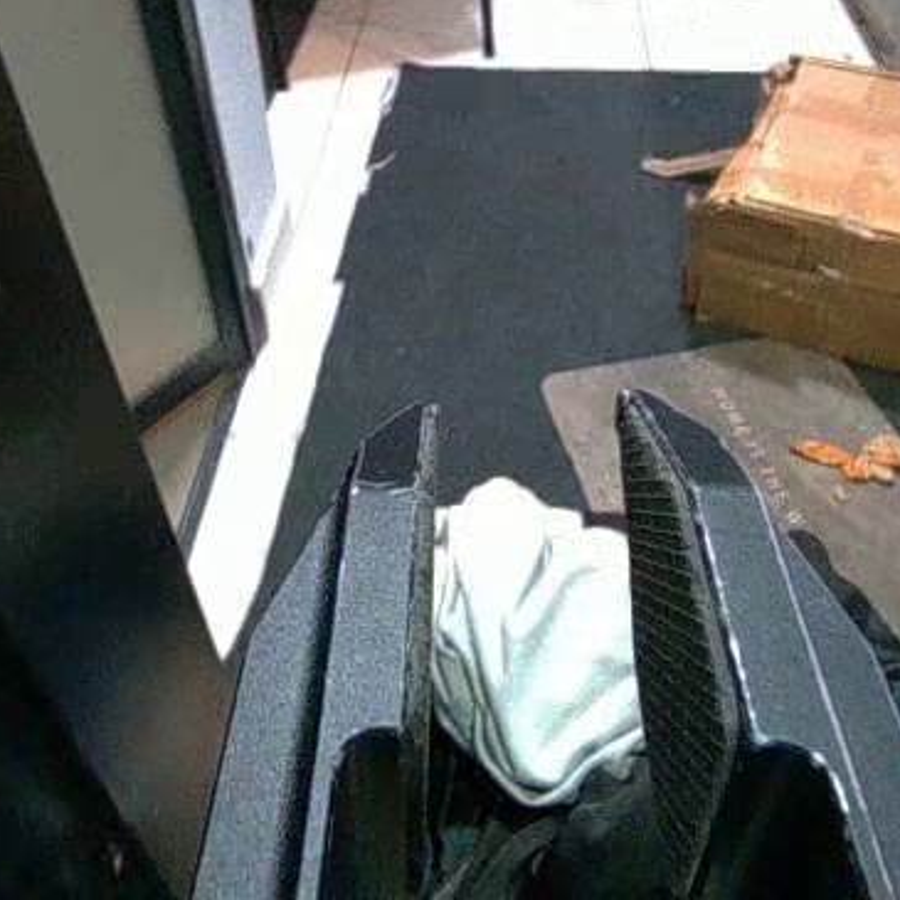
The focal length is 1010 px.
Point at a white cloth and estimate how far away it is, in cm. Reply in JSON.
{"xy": [531, 632], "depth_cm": 36.7}
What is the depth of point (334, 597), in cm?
7.8
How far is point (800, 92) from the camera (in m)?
1.252
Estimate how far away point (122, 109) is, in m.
0.960
